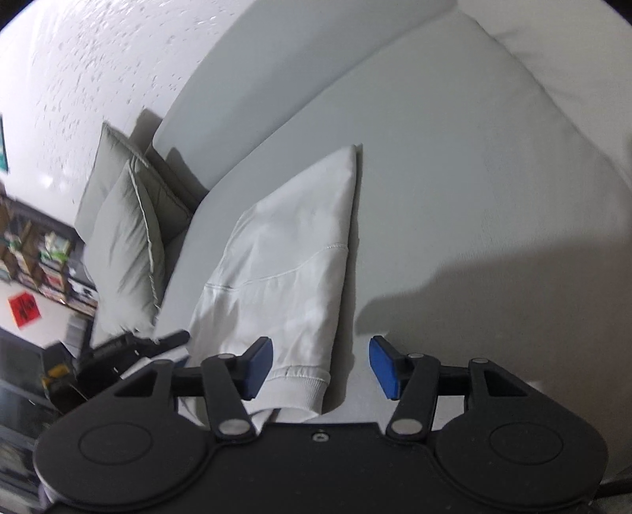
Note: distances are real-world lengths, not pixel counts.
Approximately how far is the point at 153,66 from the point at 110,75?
17.4cm

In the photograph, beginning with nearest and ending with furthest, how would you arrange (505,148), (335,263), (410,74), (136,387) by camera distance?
(136,387) < (505,148) < (335,263) < (410,74)

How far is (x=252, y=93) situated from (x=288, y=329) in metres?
0.559

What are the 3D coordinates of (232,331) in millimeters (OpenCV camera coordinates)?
(-84, 52, 257)

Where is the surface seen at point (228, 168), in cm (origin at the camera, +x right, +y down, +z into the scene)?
(-24.5, -27.3, 69.7)

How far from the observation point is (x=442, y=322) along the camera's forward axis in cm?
14.0

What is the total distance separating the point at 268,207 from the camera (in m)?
0.354

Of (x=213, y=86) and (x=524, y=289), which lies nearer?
(x=524, y=289)

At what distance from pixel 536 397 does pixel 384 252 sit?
0.462 feet

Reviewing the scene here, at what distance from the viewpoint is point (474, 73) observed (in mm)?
208

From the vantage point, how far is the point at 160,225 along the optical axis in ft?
2.581

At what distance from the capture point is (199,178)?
0.753 meters

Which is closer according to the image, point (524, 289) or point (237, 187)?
point (524, 289)

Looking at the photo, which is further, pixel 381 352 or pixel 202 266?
pixel 202 266

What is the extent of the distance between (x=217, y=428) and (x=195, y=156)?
0.808 metres

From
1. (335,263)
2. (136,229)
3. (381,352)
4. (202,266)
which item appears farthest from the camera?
(136,229)

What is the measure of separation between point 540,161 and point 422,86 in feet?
0.626

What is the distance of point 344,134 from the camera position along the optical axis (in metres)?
0.328

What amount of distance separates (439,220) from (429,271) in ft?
0.112

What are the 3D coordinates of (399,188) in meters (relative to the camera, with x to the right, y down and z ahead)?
(0.057, -0.064, 0.210)

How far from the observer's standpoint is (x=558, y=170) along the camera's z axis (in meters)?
0.118

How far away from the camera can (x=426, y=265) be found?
0.161m

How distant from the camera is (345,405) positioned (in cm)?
15.9
